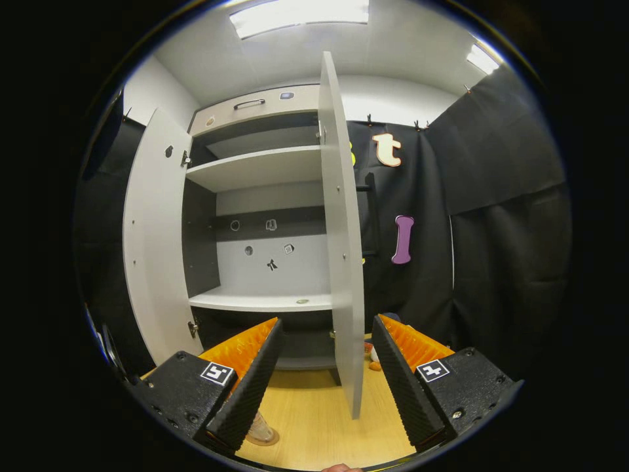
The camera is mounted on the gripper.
**Roughly how much farther back than the spot at (273, 354) is the spot at (448, 283)?
1: 57.5 inches
2: 32.2 inches**
2

**The spot at (266, 286) is less than 70 inches from camera, true?
1: Yes
2: No**
1

**So which is further, the spot at (301, 109) or the spot at (398, 185)?
1: the spot at (398, 185)
2: the spot at (301, 109)**
1

**The spot at (244, 352) vs the spot at (252, 249), which is nearer the lens?
1: the spot at (252, 249)
2: the spot at (244, 352)**
2

**distance the spot at (273, 354) and the spot at (398, 185)
1: 71.8 inches
2: 23.8 inches
3: 13.7 inches
4: 41.3 inches**
4

